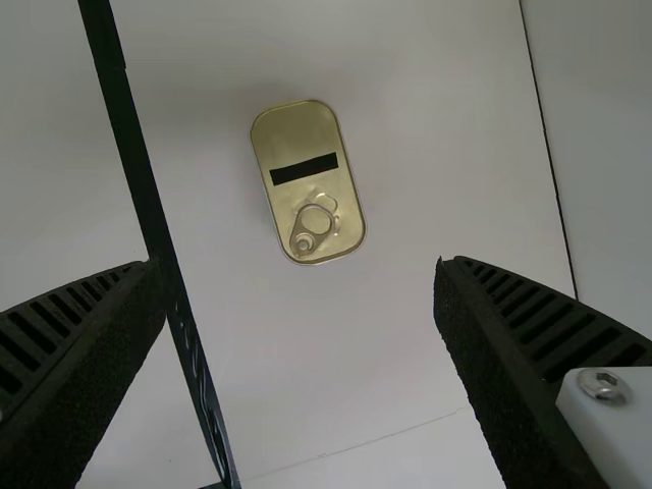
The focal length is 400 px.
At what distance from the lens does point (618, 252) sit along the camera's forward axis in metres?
0.28

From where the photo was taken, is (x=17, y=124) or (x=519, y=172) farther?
(x=519, y=172)

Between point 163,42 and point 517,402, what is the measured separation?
0.31 metres

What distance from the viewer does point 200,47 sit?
28.1cm

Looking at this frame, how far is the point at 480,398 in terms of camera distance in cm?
8.3

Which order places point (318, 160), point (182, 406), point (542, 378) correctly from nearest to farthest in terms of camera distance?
1. point (542, 378)
2. point (318, 160)
3. point (182, 406)

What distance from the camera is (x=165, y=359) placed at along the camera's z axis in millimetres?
289

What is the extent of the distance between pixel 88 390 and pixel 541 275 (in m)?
0.34

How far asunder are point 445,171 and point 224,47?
0.19 meters

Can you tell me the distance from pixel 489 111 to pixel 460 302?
266 millimetres

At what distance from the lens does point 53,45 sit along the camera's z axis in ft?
0.88

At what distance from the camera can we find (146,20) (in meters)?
0.28

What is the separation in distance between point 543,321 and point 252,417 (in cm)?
26.7

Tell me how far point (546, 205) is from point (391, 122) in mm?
145

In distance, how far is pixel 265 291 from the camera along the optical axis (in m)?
0.30

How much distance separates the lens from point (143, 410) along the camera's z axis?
0.945ft

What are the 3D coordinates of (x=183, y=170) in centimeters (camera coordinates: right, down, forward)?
(-10.2, -5.2, 28.4)

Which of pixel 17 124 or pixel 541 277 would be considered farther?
pixel 541 277

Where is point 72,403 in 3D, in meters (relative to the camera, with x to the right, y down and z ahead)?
(-0.046, 0.029, 0.071)

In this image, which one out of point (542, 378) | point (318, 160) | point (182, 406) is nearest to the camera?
point (542, 378)

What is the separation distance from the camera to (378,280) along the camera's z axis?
0.31m

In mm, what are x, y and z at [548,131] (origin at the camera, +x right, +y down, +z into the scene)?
(178, -90, 319)

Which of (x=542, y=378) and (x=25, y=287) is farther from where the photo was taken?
(x=25, y=287)
